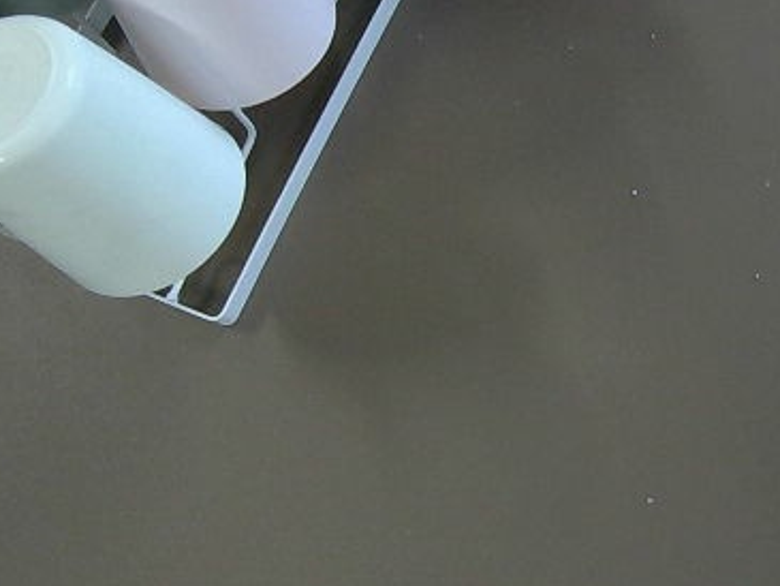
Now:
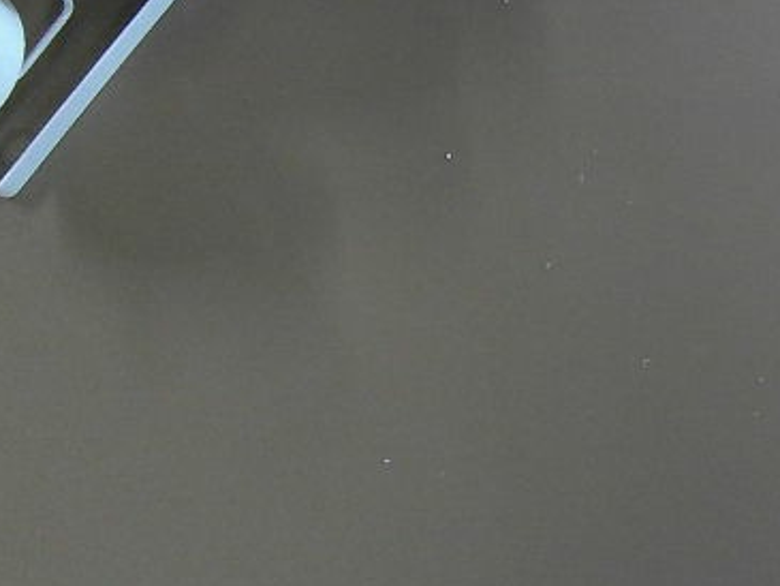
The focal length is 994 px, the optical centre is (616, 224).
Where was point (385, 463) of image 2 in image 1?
[647, 504]
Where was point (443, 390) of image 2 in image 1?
[685, 420]
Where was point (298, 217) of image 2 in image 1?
[505, 282]
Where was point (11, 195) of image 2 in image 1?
[233, 322]
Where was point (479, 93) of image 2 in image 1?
[648, 127]
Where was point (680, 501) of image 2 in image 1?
out of view
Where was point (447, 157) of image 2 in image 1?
[633, 194]
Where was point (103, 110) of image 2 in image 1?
[301, 223]
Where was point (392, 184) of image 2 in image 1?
[587, 232]
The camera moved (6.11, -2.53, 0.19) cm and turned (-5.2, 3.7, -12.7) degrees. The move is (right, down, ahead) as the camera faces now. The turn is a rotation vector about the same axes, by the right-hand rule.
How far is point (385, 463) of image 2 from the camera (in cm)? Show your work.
Match in image 1: (647, 504)
Lens distortion: small
Without the rotation = (647, 504) rotated by (5.2, -3.7, 12.7) degrees = (532, 403)
Parallax in x = 532 - 385 = 147 px
Pixels from centre = 532 - 616 = -84 px
Depth = (focal length × move right - pixels from centre × move ahead) / parallax = (994 × 6.11 - (-84) × 0.19) / 147 = (6073.34 - (-15.96)) / 147 = 6089.3 / 147 = 41.4 cm
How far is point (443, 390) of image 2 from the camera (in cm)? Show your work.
Match in image 1: (685, 420)
Lens distortion: small
Without the rotation = (685, 420) rotated by (5.2, -3.7, 12.7) degrees = (586, 331)
Parallax in x = 586 - 443 = 143 px
Pixels from centre = 586 - 616 = -30 px
Depth = (focal length × move right - pixels from centre × move ahead) / parallax = (994 × 6.11 - (-30) × 0.19) / 143 = (6073.34 - (-5.7)) / 143 = 6079.04 / 143 = 42.5 cm
